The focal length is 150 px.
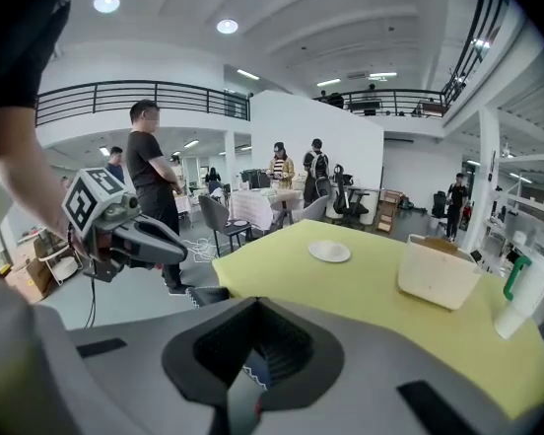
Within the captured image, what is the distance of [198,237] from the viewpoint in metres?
2.393

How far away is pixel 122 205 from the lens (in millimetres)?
164

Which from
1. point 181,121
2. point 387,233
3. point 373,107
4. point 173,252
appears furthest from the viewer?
point 373,107

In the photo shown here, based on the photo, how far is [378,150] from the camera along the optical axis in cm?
274.7

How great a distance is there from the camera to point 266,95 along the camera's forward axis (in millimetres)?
4100

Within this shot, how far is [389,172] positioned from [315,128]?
3368 millimetres

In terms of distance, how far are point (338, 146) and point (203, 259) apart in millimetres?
3670

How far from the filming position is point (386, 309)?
0.277 meters

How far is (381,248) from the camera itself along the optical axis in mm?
554

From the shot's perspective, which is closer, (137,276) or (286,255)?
(286,255)

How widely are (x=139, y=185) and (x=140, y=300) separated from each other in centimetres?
113.1

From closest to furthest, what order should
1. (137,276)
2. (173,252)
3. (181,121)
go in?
(173,252) → (137,276) → (181,121)

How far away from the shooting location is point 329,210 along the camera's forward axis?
3361mm

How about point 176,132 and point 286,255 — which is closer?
point 286,255

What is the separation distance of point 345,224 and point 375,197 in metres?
0.843

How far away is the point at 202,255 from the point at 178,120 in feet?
11.926

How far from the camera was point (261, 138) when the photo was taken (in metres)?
4.720

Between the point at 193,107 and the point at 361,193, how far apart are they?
4850 millimetres

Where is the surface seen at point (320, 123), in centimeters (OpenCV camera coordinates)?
(125.0, -235.4, 335.5)

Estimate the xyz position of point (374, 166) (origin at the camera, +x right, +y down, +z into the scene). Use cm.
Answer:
(227.8, -114.0, 288.1)

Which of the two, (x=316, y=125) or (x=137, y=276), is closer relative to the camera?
(x=137, y=276)

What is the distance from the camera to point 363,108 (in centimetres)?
396.0

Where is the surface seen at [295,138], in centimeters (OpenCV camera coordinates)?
(67.3, -222.3, 393.5)
